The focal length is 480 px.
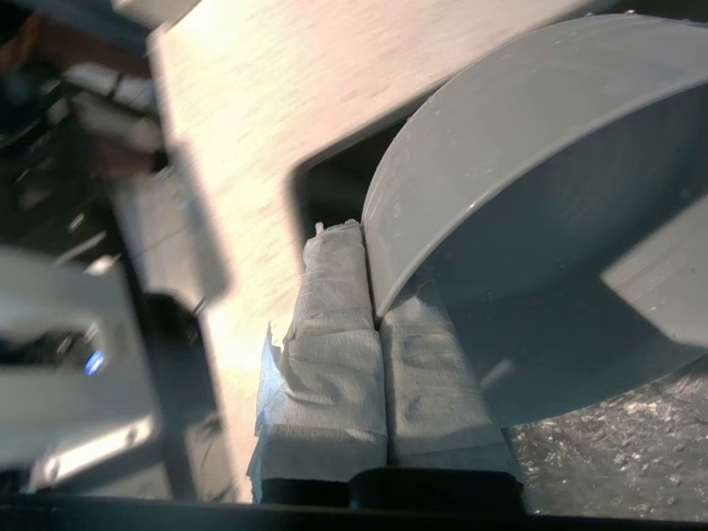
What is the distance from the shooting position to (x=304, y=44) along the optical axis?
0.936 feet

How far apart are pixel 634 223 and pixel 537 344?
51 mm

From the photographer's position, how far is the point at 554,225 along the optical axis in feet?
0.523

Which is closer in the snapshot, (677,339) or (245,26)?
(677,339)

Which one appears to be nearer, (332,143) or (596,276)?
(596,276)

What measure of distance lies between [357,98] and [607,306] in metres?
0.172

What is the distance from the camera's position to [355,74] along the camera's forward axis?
0.269 m

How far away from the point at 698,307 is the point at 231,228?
0.260 metres

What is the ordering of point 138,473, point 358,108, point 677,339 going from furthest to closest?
1. point 138,473
2. point 358,108
3. point 677,339

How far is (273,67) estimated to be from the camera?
29.9 cm

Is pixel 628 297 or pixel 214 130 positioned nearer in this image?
pixel 628 297

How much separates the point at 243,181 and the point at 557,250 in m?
0.215

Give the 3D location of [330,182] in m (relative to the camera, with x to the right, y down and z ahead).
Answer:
(-0.016, -0.052, 0.298)

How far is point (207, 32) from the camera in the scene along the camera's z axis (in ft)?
1.079

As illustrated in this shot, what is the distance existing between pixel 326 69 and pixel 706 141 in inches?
7.81

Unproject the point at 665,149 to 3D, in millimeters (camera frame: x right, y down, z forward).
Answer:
(89, -33, 143)

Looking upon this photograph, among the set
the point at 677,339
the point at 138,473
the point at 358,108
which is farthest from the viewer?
the point at 138,473

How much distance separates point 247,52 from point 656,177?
25.4cm

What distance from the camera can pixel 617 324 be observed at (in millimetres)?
162

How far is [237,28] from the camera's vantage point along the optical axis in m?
0.313

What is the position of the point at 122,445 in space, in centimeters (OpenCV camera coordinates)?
(-20.9, 16.3, 41.2)

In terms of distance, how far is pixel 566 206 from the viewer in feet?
0.508

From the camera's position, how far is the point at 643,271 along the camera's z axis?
0.159 metres
